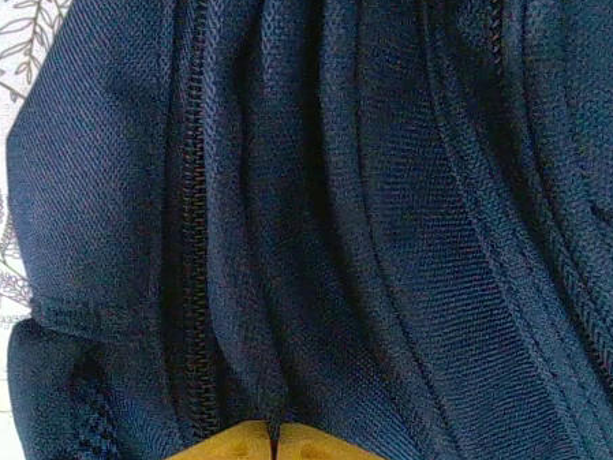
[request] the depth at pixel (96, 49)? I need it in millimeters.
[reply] approximately 105 millimeters
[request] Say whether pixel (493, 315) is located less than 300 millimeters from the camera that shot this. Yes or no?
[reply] yes
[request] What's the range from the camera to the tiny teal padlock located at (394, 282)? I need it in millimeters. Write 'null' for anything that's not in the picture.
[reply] null
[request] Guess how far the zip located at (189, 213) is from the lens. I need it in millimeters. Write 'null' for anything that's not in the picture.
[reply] approximately 108 millimeters
